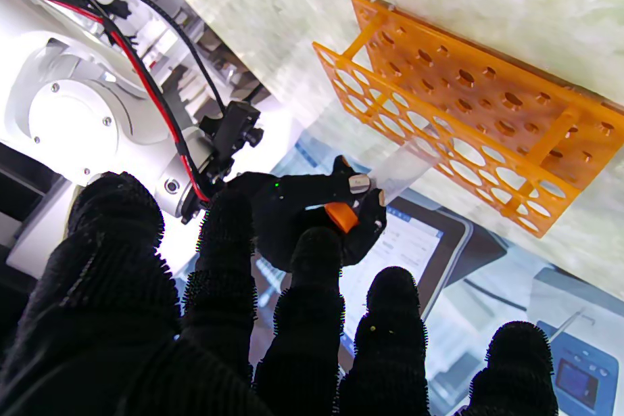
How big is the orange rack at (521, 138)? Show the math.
True span ≈ 19.8 cm
Edge pixels: (360, 34), (591, 181)
Apparent span = sqrt((591 - 360)^2 + (181 - 34)^2) = 274 px
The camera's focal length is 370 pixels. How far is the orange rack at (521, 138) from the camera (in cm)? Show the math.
Depth = focal length * true span / apparent span = 370 * 19.8 / 274 = 26.7 cm
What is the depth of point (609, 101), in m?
0.195
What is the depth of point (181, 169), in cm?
29.2
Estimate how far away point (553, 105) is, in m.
0.223
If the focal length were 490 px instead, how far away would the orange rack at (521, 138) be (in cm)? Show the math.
Depth = focal length * true span / apparent span = 490 * 19.8 / 274 = 35.4 cm
